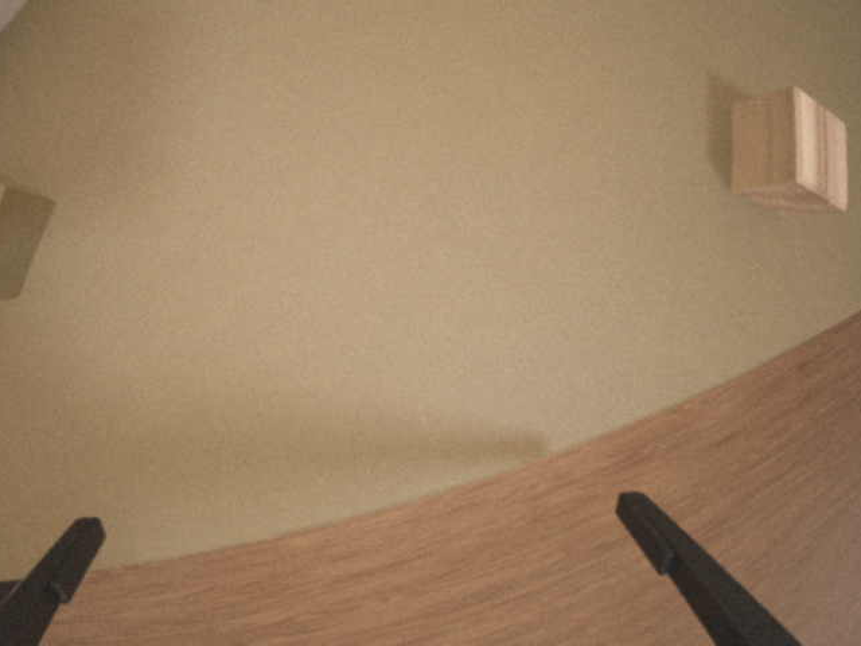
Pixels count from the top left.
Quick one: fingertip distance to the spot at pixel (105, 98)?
It measures 10.3 cm.
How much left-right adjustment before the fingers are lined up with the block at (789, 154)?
10.8 cm to the right or so.
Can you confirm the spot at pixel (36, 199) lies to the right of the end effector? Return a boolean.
False
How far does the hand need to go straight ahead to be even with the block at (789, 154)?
The block at (789, 154): 2.1 cm.
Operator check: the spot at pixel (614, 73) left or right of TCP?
Right, as far as I can tell.
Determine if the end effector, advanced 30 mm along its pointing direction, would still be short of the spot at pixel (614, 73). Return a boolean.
True
